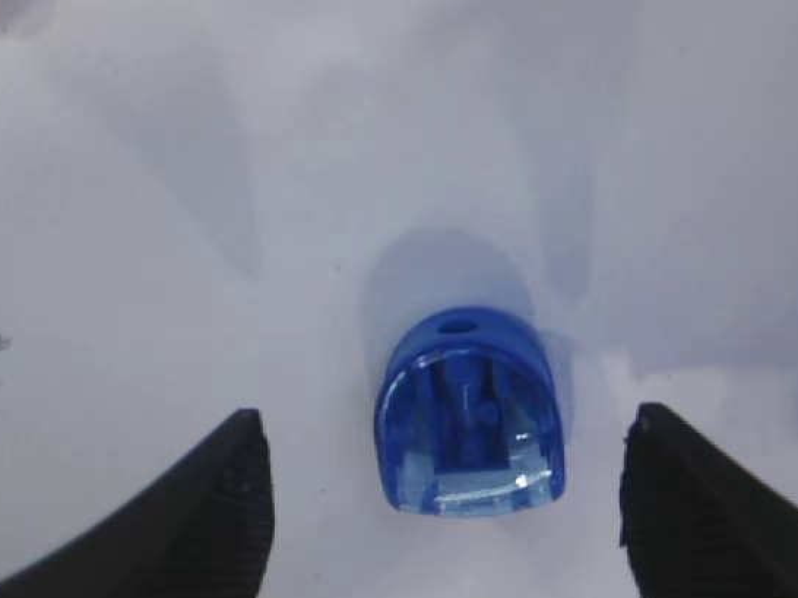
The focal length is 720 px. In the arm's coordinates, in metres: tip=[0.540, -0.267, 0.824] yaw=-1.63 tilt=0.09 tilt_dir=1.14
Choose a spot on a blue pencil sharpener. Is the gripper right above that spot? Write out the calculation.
Blue pencil sharpener: at (468, 418)
Where the gripper would land: (446, 386)
Error right in the picture ≈ 0.004 m
Error up in the picture ≈ -0.007 m
Picture right, in the arm's axes = (cos(yaw), sin(yaw)) = (cos(-1.63), sin(-1.63)) = (-0.059, -0.998)
Picture up, in the arm's axes = (-sin(yaw), cos(yaw)) = (0.998, -0.059)
Move = error right · picture right + error up · picture up = 0.004 · (-0.059, -0.998) + (-0.007) · (0.998, -0.059) = (-0.007, -0.004) m
New position = tip + move = (0.540, -0.267) + (-0.007, -0.004) = (0.533, -0.271) m
Distance to move = √((-0.007)² + (-0.004)²) = 0.008 m
Lined up (within 0.02 m)? 0.008 < 0.02, so yes
